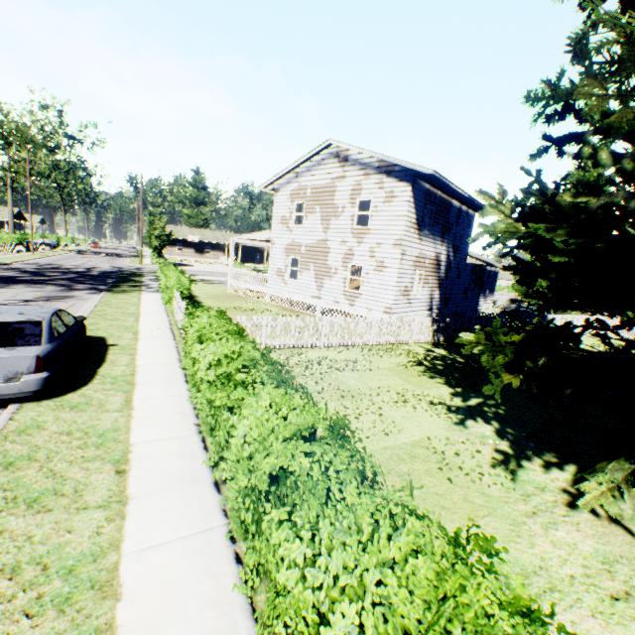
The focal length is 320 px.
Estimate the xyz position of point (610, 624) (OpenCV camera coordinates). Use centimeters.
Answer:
(318, 333, 344)

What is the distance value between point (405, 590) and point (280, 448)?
1459mm

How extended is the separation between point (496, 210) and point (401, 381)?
5482mm

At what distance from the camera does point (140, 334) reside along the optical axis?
11.7 m

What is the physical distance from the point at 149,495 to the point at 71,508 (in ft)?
2.86

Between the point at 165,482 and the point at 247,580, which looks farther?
the point at 165,482

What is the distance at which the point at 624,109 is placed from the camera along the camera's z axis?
13.4 ft

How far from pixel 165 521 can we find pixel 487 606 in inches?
148

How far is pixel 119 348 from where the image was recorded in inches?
392

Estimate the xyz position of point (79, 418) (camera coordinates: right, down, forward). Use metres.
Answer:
(-4.49, 1.90, 6.00)

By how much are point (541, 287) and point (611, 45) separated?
28.6m

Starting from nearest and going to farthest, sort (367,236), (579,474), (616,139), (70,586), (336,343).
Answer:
1. (70,586)
2. (616,139)
3. (579,474)
4. (336,343)
5. (367,236)

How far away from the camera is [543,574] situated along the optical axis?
3943 millimetres

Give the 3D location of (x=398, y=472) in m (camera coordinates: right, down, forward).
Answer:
(1.43, 2.74, 5.60)

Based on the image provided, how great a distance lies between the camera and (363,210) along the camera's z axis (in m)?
21.3

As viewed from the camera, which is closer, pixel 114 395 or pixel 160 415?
pixel 160 415

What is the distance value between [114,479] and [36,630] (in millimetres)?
1912

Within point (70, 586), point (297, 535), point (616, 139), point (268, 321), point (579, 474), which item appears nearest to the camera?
point (297, 535)

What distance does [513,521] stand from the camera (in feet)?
15.6

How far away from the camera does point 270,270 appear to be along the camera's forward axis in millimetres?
22781

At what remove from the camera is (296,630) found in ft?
8.12

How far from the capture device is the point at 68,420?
19.4 feet
